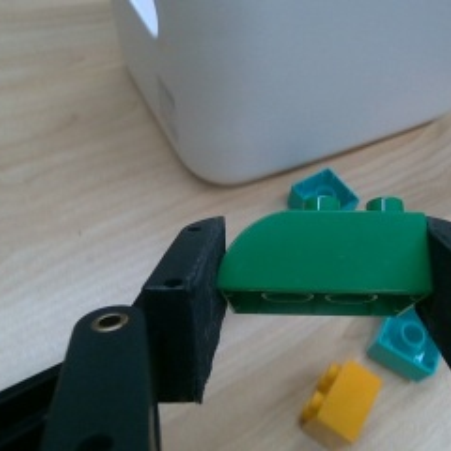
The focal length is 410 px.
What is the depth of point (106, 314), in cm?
6.8
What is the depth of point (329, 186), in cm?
26.0
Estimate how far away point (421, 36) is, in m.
0.228
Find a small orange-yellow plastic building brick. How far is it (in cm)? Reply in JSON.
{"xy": [337, 408], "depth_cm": 17.6}
